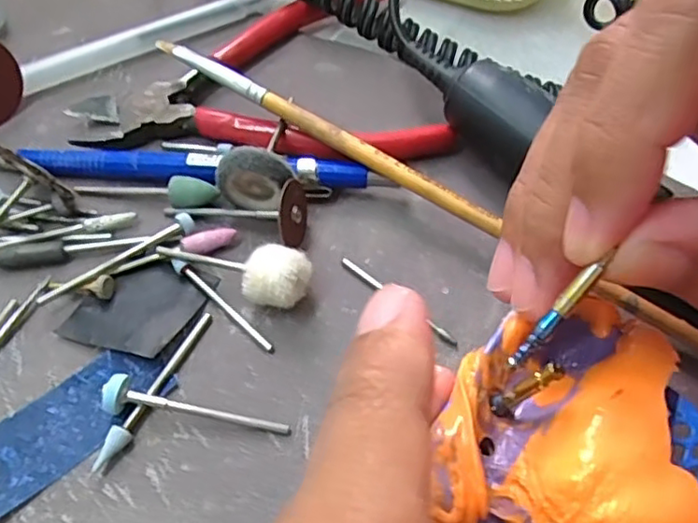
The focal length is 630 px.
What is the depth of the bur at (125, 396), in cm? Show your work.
Edge pixels: (101, 403), (290, 427)
Physical size ~ 4.9 cm
Size in pixels = sqrt((290 - 101)**2 + (427 - 403)**2) = 191 px
Depth = focal length * physical size / size in pixels = 630 * 4.9 / 191 = 16.2 cm
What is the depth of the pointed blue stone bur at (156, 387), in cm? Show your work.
Edge pixels: (202, 315), (96, 473)
Physical size ~ 5.0 cm
Size in pixels = sqrt((202 - 96)**2 + (473 - 315)**2) = 190 px
Depth = focal length * physical size / size in pixels = 630 * 5.0 / 190 = 16.6 cm
